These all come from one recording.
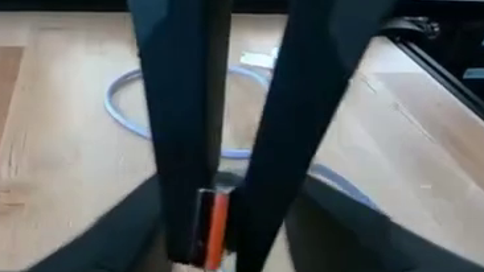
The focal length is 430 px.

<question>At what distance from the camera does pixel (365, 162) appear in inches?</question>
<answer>Pixel (365, 162) sits about 10 inches away.</answer>
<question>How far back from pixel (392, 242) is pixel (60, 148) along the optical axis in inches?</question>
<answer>Something like 6 inches.</answer>
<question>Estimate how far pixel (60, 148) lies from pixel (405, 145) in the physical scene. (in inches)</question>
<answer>I get 8 inches.</answer>
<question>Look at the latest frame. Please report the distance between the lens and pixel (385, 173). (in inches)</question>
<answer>The depth is 10 inches.</answer>
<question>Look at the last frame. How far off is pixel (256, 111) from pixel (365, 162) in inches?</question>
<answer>Best guess: 3 inches.</answer>
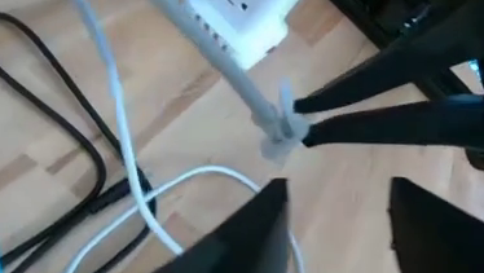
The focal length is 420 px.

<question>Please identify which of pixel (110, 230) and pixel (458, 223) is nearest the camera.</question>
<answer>I'd say pixel (458, 223).</answer>
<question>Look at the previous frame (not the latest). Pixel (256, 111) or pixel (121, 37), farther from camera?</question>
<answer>It would be pixel (121, 37).</answer>
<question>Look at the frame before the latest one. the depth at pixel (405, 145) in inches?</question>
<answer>Pixel (405, 145) sits about 11 inches away.</answer>
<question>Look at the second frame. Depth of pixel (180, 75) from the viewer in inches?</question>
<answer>Somewhere near 13 inches.</answer>
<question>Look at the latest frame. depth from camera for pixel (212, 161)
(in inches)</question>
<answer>I'd estimate 12 inches.</answer>
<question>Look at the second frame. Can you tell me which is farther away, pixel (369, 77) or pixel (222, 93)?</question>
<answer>My answer is pixel (222, 93).</answer>
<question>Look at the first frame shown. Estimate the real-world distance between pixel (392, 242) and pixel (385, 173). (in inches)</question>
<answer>Estimated: 8 inches.</answer>
